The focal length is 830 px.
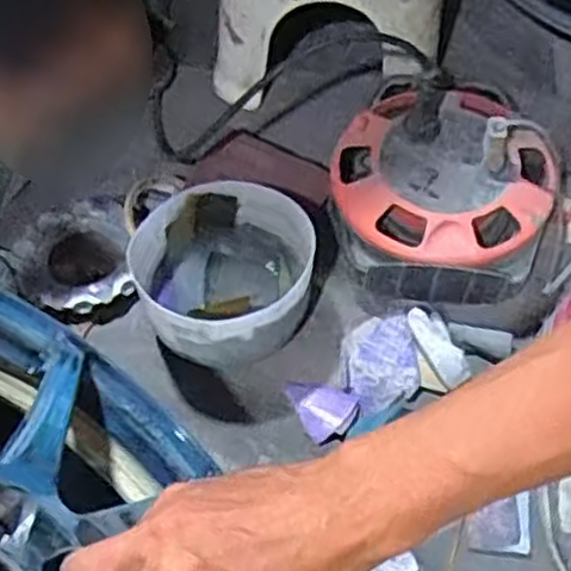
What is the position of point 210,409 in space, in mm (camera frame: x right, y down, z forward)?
(-68, 112, 745)

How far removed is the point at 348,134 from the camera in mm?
779

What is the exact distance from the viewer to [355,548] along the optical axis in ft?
1.162

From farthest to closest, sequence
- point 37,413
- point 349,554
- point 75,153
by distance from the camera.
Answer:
point 75,153 > point 37,413 > point 349,554

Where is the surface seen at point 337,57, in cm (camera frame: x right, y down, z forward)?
(5.4, -23.7, 89.5)

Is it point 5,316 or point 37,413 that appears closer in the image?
point 37,413

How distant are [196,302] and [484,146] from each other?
28.7cm

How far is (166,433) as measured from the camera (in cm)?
58.0

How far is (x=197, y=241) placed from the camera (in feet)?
2.558

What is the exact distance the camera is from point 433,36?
825 millimetres

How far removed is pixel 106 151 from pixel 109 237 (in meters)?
0.144

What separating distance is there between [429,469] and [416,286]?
413 millimetres

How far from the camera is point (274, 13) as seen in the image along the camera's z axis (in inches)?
32.02

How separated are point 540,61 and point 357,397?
17.65 inches

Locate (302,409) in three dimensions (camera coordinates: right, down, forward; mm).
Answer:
(15, 110, 735)

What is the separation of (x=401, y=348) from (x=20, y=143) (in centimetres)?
44.9

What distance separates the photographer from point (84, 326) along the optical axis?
0.779 metres

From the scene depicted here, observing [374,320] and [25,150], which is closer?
[374,320]

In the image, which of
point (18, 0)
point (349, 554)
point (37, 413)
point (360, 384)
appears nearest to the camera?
point (349, 554)

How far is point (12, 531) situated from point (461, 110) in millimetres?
551

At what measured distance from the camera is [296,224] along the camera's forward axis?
2.484 ft

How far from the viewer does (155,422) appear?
1.906 feet

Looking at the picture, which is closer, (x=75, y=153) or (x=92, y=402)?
(x=92, y=402)
